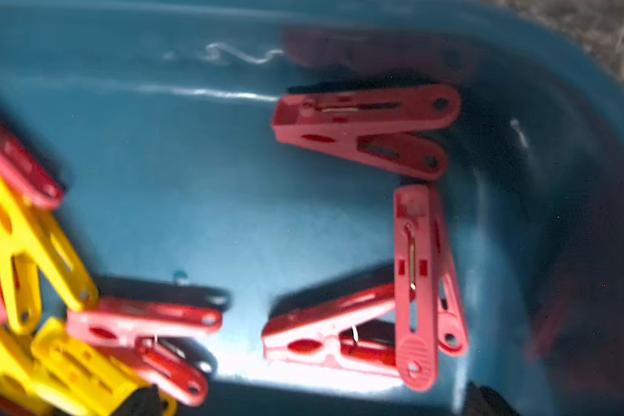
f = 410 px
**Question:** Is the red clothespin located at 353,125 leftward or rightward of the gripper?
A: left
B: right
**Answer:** B

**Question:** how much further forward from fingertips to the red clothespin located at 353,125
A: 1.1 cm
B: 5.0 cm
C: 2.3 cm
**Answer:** B

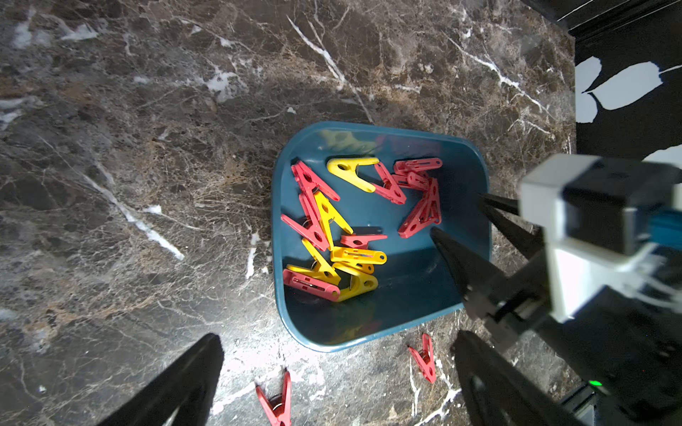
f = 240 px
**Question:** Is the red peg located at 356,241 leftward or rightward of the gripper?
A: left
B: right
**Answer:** B

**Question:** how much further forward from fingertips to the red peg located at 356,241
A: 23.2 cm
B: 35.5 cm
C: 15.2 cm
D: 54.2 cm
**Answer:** C

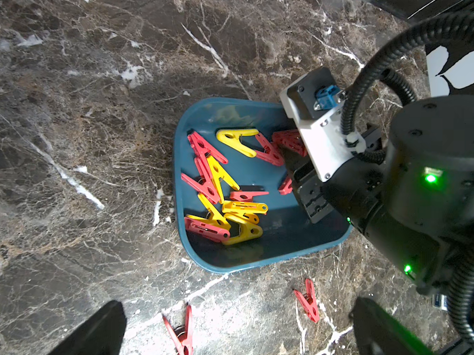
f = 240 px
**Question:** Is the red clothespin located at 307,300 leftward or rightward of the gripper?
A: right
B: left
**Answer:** A

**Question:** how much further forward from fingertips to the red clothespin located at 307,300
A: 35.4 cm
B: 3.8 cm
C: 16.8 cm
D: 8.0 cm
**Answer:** C

